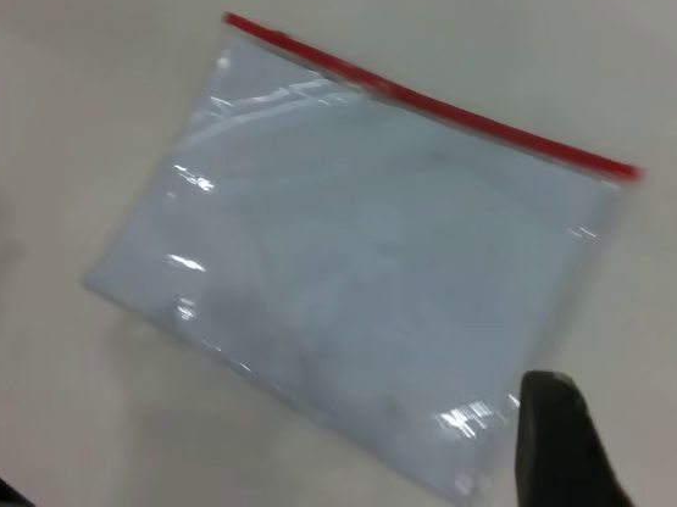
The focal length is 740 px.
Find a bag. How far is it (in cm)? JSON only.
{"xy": [365, 250], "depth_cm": 49.2}
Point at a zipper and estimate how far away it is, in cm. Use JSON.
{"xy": [437, 106], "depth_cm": 52.2}
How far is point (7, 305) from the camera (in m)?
0.536
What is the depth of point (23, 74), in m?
0.614
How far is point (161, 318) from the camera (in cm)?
50.3
